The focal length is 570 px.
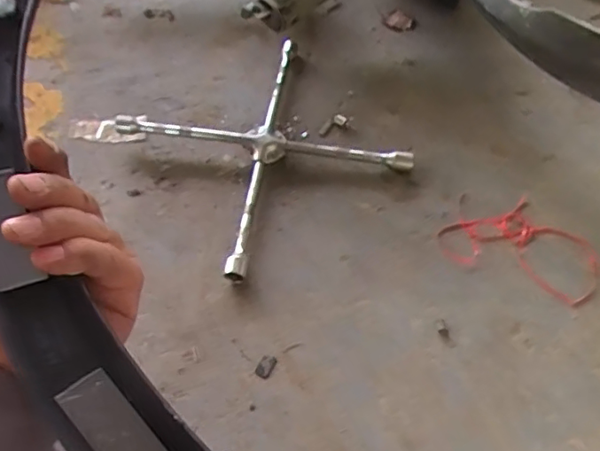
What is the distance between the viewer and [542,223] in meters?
0.81

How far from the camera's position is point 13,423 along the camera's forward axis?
0.904 feet

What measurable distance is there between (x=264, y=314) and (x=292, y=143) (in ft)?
0.89

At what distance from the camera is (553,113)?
0.91 metres

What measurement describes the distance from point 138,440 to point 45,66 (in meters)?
0.89

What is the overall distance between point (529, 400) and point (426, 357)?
0.426 ft

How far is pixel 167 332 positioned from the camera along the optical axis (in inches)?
28.30

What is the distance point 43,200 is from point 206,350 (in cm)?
47.7

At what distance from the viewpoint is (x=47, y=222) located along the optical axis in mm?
260

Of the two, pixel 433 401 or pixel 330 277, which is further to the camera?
pixel 330 277

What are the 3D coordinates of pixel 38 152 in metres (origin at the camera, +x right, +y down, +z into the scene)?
(-0.131, -0.036, 0.286)

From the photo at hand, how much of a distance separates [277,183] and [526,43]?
1.312ft

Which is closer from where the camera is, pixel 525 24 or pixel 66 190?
pixel 66 190

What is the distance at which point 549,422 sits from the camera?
67.5 centimetres

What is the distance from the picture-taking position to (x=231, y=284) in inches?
29.57

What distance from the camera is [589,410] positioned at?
0.68 metres

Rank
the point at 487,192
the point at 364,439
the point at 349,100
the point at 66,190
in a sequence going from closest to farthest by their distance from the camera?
the point at 66,190 → the point at 364,439 → the point at 487,192 → the point at 349,100

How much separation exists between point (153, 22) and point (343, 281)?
0.61 m

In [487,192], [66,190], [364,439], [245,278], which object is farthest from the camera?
[487,192]

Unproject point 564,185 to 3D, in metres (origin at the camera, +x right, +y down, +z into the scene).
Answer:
(0.394, -0.059, 0.848)

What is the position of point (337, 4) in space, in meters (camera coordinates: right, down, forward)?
(0.066, -0.390, 1.008)

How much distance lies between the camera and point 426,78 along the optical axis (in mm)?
977

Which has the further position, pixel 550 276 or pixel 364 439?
pixel 550 276
